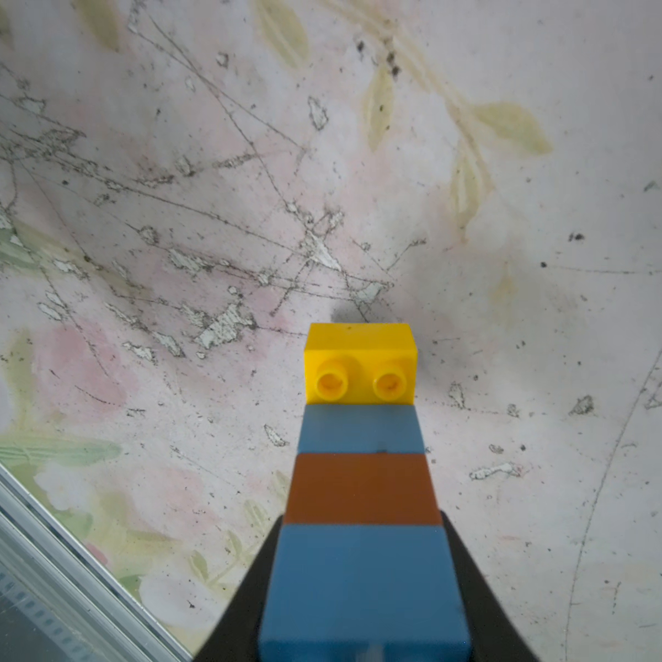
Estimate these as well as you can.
Operator: my fingertips and the long blue brick near <362, 585>: how far apart, in millimeters? Digits only.
Robot: 31
